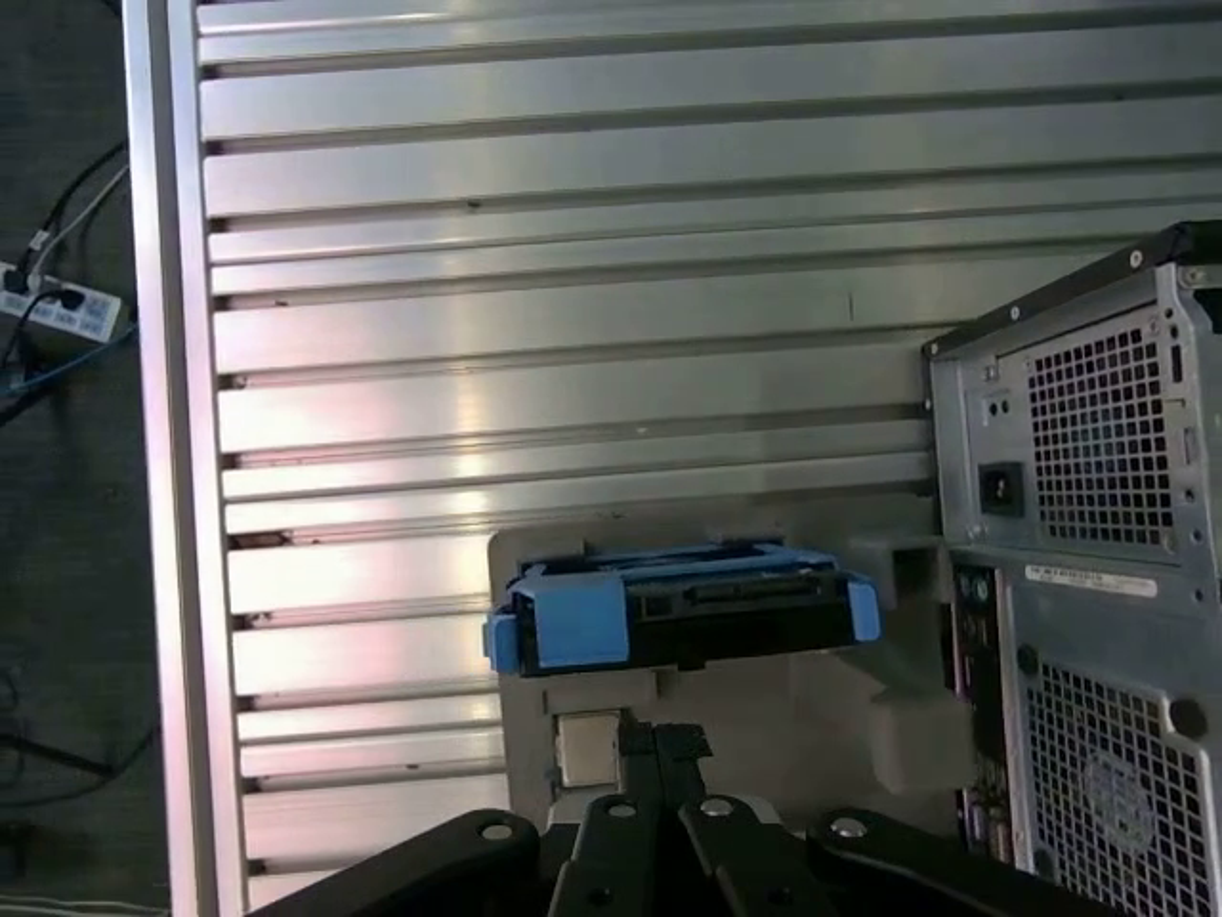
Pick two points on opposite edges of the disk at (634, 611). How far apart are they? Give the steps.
True size ~ 11.0 cm
Edges: (487, 624), (875, 591)
Apparent size = sqrt((875 - 487)**2 + (624 - 591)**2) = 389 px
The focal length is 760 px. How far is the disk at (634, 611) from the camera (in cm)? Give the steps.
Distance = focal length * true size / apparent size = 760 * 11.0 / 389 = 21.5 cm
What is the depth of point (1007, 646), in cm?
31.9
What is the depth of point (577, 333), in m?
0.383
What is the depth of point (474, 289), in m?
0.385
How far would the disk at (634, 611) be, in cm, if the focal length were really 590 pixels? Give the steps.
Distance = focal length * true size / apparent size = 590 * 11.0 / 389 = 16.7 cm
